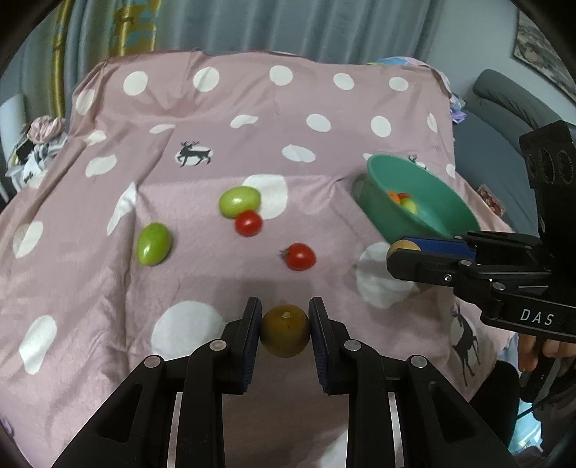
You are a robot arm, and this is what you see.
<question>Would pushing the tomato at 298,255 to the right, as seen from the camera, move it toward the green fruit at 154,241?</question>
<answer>no</answer>
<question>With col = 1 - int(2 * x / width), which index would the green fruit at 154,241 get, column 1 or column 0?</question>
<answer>column 1</answer>
